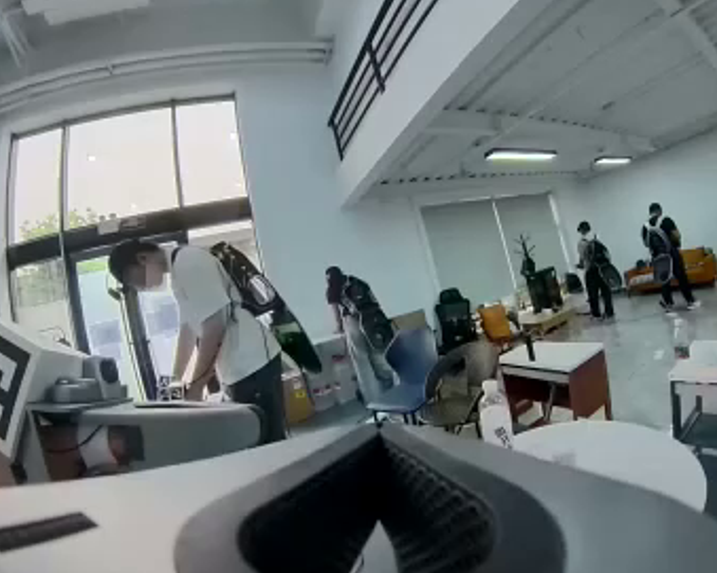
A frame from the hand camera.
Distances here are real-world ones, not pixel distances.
What's the length of the vector from the spot at pixel (333,252) to the spot at pixel (394,119)?
Answer:
7.1 feet.
Say which is more distant from the camera: the spot at pixel (646,271) or the spot at pixel (542,56).
Answer:
The spot at pixel (646,271).
Roughly how far is the spot at pixel (305,220) from the spot at pixel (430,415) in the actual scene?
Answer:
10.7 feet.
